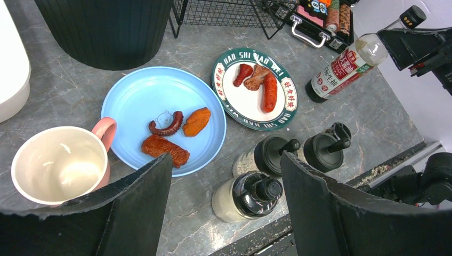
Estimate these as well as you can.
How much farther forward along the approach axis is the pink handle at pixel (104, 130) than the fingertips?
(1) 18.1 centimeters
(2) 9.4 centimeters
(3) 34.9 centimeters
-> (2) 9.4 centimeters
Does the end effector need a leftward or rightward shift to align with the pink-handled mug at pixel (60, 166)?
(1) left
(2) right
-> (1) left
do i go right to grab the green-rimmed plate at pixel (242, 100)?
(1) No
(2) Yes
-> (2) Yes
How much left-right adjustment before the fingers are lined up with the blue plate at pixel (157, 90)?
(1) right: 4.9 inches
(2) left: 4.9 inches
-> (2) left: 4.9 inches
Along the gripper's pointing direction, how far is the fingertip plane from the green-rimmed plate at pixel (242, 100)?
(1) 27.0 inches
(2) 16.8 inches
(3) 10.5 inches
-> (3) 10.5 inches
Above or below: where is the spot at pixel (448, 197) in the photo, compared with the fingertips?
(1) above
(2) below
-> (2) below
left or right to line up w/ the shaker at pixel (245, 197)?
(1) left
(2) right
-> (2) right
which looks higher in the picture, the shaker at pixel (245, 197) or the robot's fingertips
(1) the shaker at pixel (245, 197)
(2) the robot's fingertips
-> (2) the robot's fingertips
